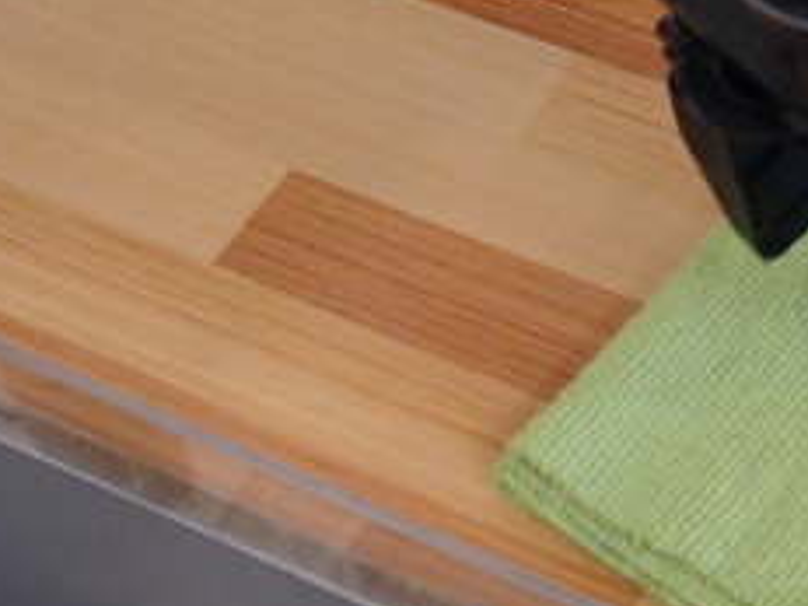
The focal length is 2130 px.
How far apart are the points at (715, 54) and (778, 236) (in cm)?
4.9
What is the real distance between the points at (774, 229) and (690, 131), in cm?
3.2
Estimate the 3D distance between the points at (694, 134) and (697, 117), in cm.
0.9
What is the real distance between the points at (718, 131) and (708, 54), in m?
0.013
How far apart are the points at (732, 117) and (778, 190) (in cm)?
3.1
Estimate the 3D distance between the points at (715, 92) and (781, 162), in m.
0.028
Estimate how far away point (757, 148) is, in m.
0.374
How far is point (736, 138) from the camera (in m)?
0.366
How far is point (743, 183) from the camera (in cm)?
37.7
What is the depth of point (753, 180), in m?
0.379
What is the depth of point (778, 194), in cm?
38.9
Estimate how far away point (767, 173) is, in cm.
38.2
